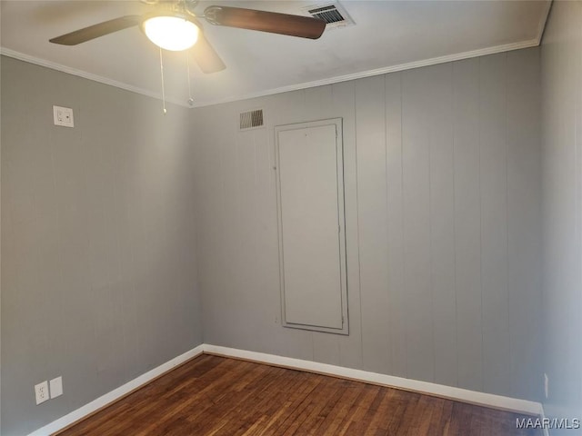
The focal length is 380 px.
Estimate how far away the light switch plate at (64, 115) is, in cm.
257.5
